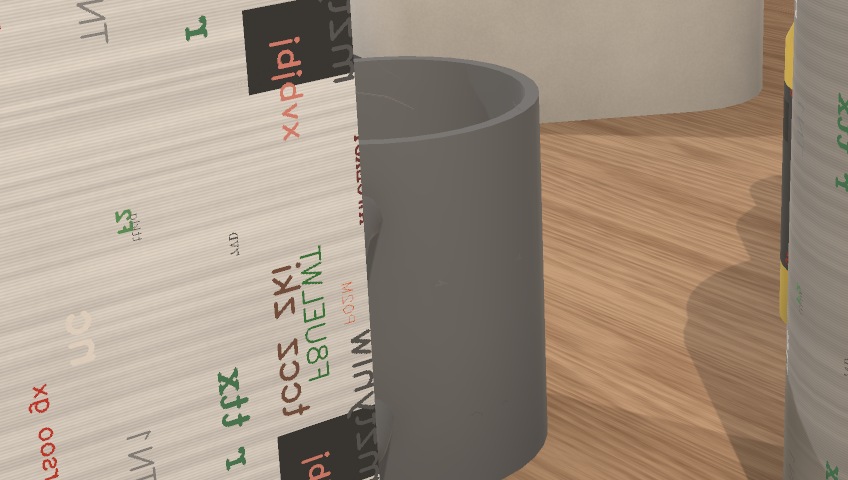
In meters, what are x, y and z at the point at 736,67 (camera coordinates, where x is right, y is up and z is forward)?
(0.112, 0.062, 0.652)

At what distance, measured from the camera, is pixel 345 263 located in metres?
0.253

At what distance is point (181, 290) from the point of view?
0.239 m

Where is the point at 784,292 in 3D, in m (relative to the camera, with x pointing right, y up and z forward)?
(0.092, -0.013, 0.468)

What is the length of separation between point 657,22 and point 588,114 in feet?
0.132

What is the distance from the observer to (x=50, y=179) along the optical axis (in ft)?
0.734

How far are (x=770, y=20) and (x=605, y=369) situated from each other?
0.362 m

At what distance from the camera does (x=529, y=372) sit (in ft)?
1.304

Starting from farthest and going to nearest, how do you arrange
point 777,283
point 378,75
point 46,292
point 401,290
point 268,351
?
1. point 777,283
2. point 378,75
3. point 401,290
4. point 268,351
5. point 46,292

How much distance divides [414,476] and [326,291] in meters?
0.142

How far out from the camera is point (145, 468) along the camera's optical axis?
243 mm

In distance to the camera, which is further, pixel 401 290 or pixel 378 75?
pixel 378 75

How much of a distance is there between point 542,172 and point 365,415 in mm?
339

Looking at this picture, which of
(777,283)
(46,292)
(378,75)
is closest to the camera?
(46,292)

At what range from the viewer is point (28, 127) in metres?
0.220

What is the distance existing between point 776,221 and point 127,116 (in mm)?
344

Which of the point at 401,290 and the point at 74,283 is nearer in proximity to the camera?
the point at 74,283

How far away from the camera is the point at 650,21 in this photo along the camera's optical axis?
0.638 meters

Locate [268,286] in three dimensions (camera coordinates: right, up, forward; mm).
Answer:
(-21, -6, 246)

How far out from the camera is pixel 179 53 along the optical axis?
0.753ft

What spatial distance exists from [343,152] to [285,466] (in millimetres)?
45

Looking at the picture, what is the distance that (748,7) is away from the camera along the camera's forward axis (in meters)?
0.648
